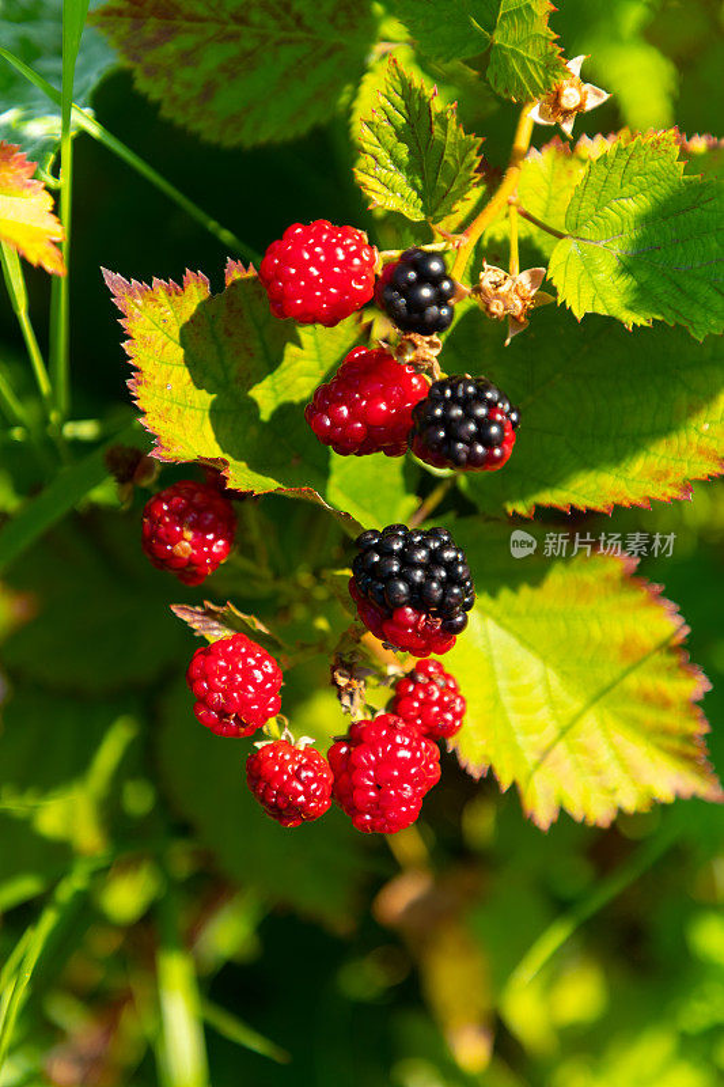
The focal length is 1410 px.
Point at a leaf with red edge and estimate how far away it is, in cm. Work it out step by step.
Position in the image: (246, 393)
Edges: (105, 273), (404, 515)
Size in the image = √((404 − 105)² + (515 − 273)²) = 385 px
Physical size ≈ 5.8 cm
Depth = focal length × physical size / size in the image = 1410 × 5.8 / 385 = 21.2 cm
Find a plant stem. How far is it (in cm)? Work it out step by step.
Position in the image: (500, 192)
Edges: (455, 277), (531, 103)
Size in the image = √((531 − 455)² + (277 − 103)²) = 190 px
Physical size ≈ 2.8 cm
Depth = focal length × physical size / size in the image = 1410 × 2.8 / 190 = 20.8 cm
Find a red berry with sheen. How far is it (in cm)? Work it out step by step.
Position in the image: (367, 405)
Edges: (319, 440), (414, 370)
Size in the image = √((414 − 319)² + (440 − 370)²) = 118 px
Physical size ≈ 1.6 cm
Depth = focal length × physical size / size in the image = 1410 × 1.6 / 118 = 19.1 cm
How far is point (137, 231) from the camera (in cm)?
29.0
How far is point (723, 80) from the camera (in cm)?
26.5
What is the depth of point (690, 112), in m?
0.27
